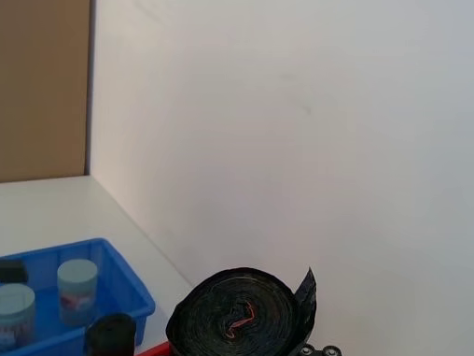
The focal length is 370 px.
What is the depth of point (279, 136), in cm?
43.3
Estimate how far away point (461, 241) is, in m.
0.30
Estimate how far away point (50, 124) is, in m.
0.80
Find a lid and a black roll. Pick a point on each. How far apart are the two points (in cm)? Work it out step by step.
Lid: at (10, 300), depth ≈ 41.7 cm
Black roll: at (239, 332), depth ≈ 12.0 cm
Offset in the image plane ≈ 26.4 cm
Depth offset = 41.7 - 12.0 = 29.7 cm
Straight-line distance = √(offset in the image plane² + depth offset²) = √(26.4² + 29.7²) = 39.7 cm
